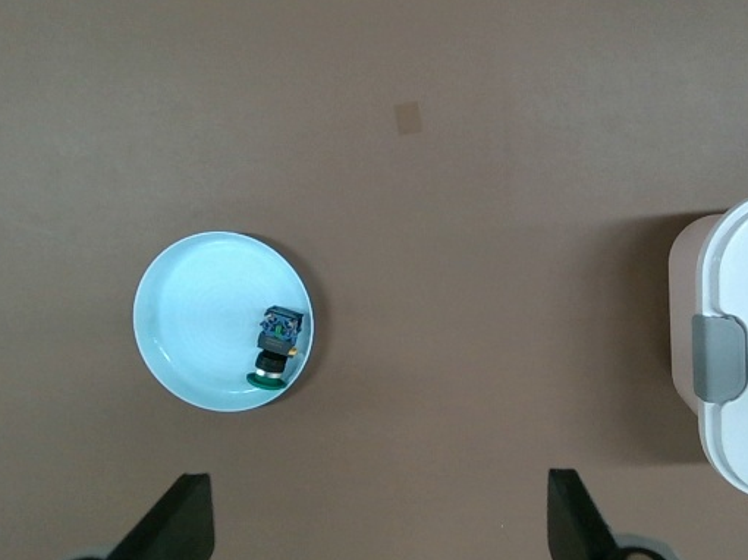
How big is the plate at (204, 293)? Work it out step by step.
Physical size ≈ 18.4 cm
Edges: (223, 232), (223, 411)
Size in the image = 411 - 232 = 179 px
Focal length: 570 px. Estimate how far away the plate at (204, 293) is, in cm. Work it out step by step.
Distance from the camera = focal length × physical size / size in the image = 570 × 18.4 / 179 = 58.6 cm
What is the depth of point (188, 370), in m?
0.60
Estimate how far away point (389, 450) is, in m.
0.60
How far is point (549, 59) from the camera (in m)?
0.55
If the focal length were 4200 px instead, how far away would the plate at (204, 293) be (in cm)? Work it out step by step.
Distance from the camera = focal length × physical size / size in the image = 4200 × 18.4 / 179 = 431.7 cm
